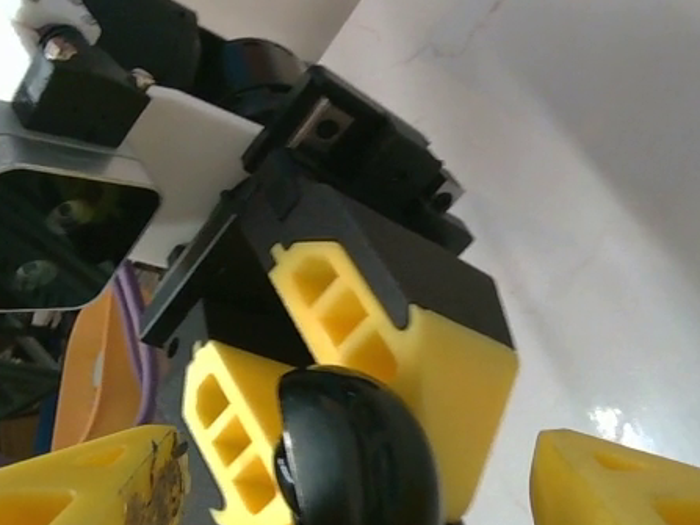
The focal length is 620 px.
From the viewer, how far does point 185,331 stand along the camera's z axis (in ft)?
0.535

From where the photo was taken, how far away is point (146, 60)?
19.7 centimetres

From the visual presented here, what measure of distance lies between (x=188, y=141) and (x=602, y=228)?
0.217 meters

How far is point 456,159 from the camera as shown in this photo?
0.406m

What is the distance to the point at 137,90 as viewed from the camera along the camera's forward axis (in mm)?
131

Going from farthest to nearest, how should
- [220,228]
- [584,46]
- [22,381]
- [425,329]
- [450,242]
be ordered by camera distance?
[22,381] → [584,46] → [450,242] → [220,228] → [425,329]

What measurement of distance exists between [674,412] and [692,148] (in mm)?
117

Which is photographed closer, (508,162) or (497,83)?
(508,162)

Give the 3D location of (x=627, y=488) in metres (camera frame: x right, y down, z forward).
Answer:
(0.032, 0.026, 0.072)

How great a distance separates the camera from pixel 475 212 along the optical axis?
37.6cm

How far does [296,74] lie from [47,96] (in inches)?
4.57

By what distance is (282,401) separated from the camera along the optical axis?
0.106 m

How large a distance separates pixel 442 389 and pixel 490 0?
14.97 inches

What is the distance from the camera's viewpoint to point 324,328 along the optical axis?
0.432ft

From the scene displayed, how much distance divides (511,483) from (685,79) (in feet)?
0.687

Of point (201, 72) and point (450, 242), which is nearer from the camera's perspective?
point (450, 242)

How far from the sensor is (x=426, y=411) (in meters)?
0.116

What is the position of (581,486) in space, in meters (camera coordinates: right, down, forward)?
(0.028, 0.027, 0.076)

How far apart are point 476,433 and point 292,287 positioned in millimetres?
50

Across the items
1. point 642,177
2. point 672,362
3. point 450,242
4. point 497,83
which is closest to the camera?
point 450,242

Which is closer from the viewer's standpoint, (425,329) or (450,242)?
(425,329)

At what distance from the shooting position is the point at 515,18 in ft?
1.309

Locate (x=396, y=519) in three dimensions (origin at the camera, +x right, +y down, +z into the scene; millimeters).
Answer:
(7, 37, 90)
